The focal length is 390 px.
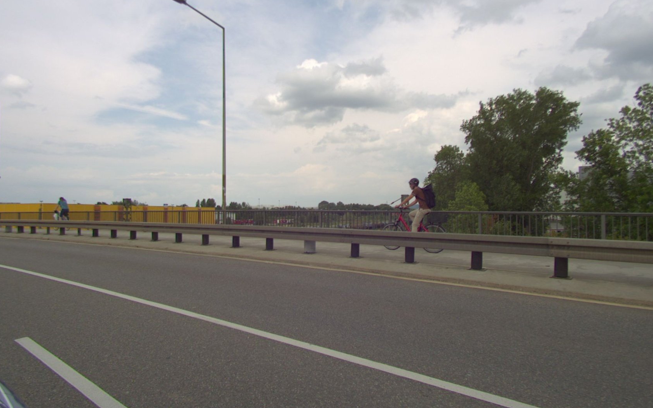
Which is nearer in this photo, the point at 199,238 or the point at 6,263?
the point at 6,263

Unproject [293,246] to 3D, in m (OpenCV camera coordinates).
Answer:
(-0.95, 1.19, 11.04)

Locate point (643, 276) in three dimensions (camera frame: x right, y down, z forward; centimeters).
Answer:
(511, 114, 651)

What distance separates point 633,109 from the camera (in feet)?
103

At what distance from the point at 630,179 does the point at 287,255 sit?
3466 cm

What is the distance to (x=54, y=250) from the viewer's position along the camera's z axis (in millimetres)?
12412

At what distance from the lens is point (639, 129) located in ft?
96.7

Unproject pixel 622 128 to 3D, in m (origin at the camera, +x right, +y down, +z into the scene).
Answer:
(21.50, -5.40, 29.16)

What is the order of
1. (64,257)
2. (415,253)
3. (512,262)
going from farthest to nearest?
(64,257) → (415,253) → (512,262)

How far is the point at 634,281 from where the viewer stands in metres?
6.05

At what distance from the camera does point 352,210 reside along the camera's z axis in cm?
1202

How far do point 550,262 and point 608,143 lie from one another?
28.8 m

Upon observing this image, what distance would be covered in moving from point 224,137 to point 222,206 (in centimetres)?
274

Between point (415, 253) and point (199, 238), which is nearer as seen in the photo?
point (415, 253)

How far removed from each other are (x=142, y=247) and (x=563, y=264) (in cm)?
1131

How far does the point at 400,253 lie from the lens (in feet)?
32.0

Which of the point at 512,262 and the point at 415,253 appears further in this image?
the point at 415,253

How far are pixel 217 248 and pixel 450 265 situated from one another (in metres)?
6.42

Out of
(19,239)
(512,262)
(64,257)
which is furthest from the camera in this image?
(19,239)

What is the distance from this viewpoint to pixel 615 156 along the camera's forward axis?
30.2 meters

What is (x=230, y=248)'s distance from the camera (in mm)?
10946

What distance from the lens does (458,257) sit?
8883mm

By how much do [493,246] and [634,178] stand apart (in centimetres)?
3335
